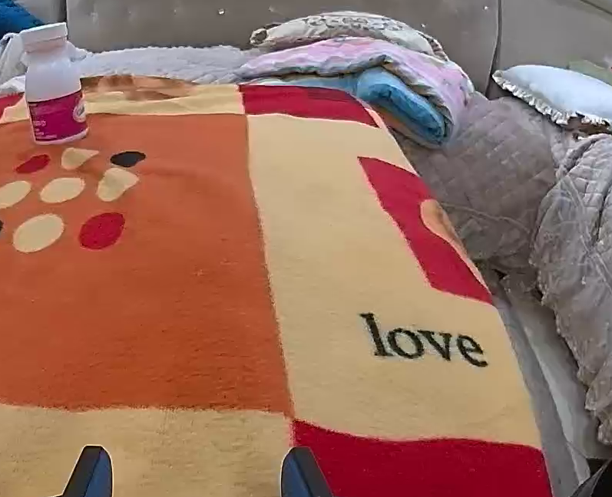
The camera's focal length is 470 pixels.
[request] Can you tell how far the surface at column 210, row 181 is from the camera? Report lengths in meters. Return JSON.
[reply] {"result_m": 0.293}
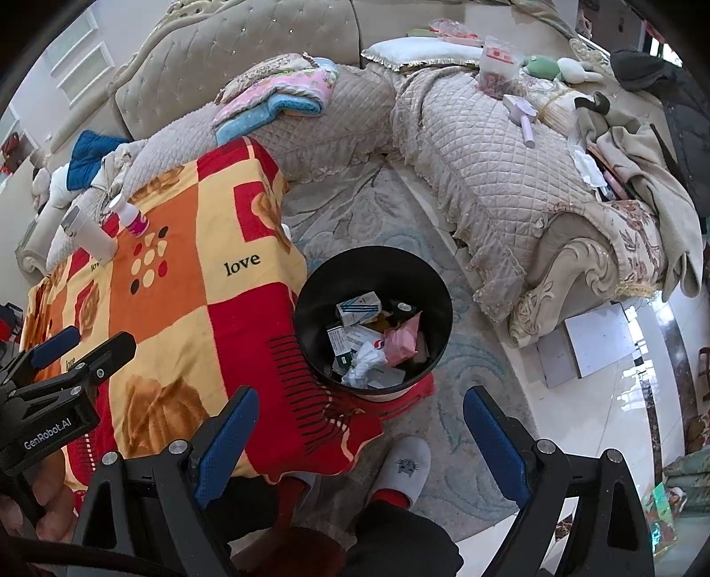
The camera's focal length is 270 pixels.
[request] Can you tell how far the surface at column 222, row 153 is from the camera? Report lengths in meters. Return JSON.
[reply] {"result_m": 0.513}
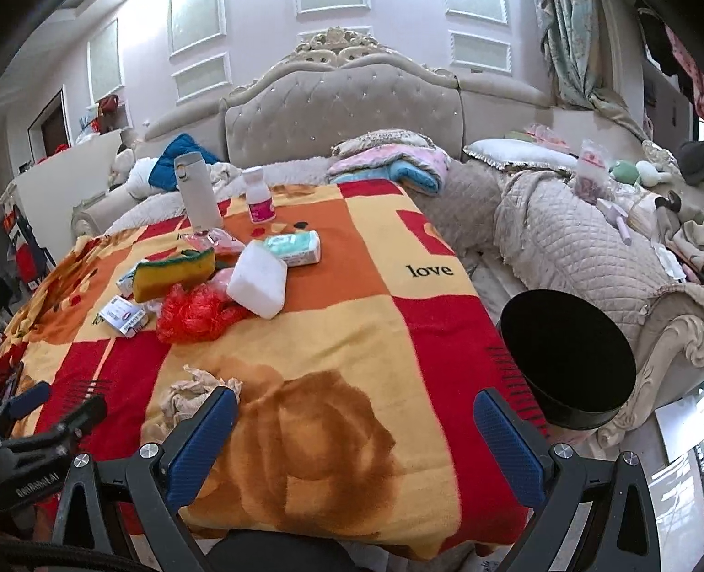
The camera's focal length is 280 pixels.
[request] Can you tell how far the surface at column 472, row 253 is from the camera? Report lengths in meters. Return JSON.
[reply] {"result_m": 1.251}
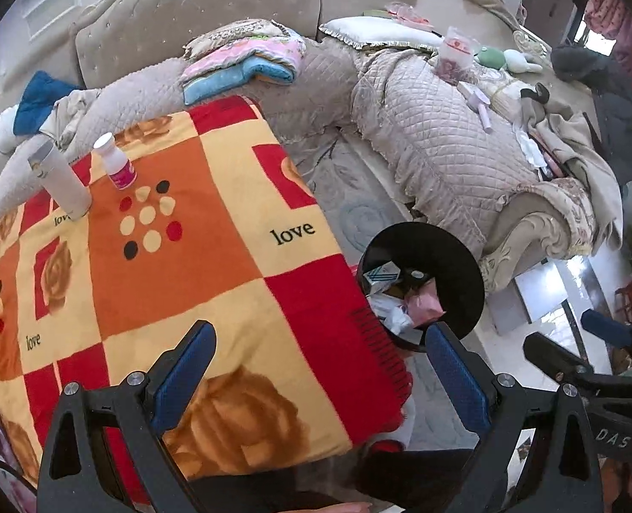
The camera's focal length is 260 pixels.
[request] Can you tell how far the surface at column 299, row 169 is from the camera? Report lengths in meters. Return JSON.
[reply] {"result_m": 1.091}
